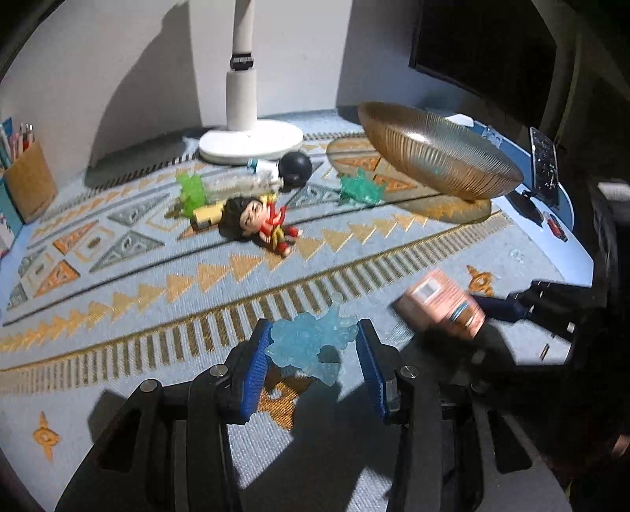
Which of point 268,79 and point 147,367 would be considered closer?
point 147,367

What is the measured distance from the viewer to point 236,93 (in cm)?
27.3

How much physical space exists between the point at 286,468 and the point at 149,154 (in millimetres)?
433

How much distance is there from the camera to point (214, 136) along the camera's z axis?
30.5 centimetres

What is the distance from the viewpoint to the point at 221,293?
158mm

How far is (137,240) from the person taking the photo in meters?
0.18

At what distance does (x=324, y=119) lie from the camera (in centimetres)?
42.3

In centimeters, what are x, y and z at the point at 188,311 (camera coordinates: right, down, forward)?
(-8.3, 3.2, 14.5)

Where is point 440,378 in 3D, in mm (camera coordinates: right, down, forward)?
(82, 74, 128)

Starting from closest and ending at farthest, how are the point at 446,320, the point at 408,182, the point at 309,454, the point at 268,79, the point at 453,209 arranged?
the point at 309,454 → the point at 446,320 → the point at 453,209 → the point at 408,182 → the point at 268,79

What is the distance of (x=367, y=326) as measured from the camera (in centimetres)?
10.7

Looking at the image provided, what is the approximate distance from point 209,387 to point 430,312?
0.13 meters

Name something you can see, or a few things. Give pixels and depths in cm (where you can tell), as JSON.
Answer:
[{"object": "translucent blue figurine", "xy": [311, 343], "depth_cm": 10.7}, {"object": "amber glass bowl", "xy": [441, 158]}]

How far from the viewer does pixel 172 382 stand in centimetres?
11.2

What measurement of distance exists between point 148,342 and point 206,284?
0.06m

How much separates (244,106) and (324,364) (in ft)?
1.15

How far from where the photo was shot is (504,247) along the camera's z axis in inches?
8.89

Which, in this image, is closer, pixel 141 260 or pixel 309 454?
pixel 309 454
